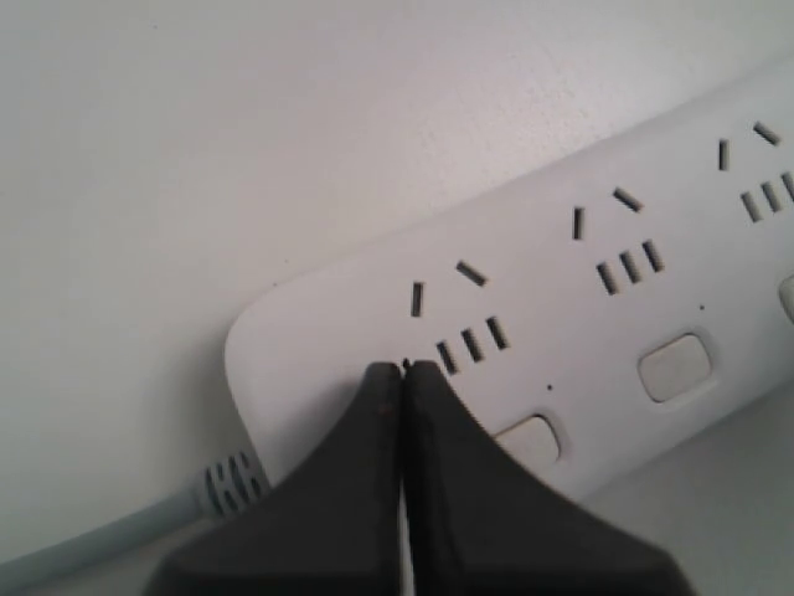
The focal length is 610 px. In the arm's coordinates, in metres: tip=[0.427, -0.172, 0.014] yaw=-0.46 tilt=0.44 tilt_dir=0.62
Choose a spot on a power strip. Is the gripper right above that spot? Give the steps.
Power strip: at (547, 291)
Going straight down, the gripper lands at: (369, 398)
Offset right in the picture ≈ 0.036 m
Offset up in the picture ≈ 0.028 m
Picture right, in the arm's axes = (cos(yaw), sin(yaw)) = (cos(-0.46), sin(-0.46)) = (0.896, -0.444)
Picture up, in the arm's axes = (-sin(yaw), cos(yaw)) = (0.444, 0.896)
Move = offset right × picture right + offset up × picture up = 0.036 × (0.896, -0.444) + 0.028 × (0.444, 0.896) = (0.045, 0.009) m
New position = tip + move = (0.427, -0.172) + (0.045, 0.009) = (0.472, -0.163) m
Distance to move = √(0.045² + 0.009²) = 0.046 m
Lined up (within 0.02 m)? 0.046 ≥ 0.02, so no
